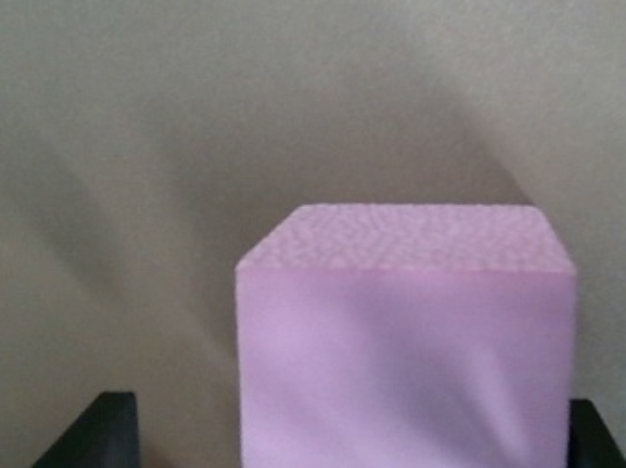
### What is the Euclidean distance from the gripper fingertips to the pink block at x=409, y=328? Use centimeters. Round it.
5 cm.

